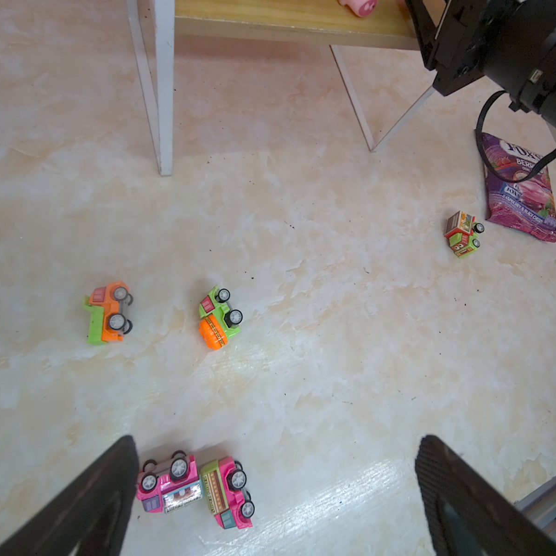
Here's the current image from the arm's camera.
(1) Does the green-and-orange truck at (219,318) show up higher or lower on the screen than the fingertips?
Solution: higher
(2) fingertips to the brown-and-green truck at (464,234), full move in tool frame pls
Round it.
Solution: right 10 inches, down 2 inches, forward 13 inches
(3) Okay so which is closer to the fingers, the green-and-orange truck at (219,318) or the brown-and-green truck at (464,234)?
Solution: the green-and-orange truck
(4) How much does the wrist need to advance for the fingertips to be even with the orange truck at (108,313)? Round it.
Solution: 6 inches
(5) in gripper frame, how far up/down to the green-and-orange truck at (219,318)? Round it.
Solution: down 3 inches
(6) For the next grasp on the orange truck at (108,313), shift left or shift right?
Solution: left
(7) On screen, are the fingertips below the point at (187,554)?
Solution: no
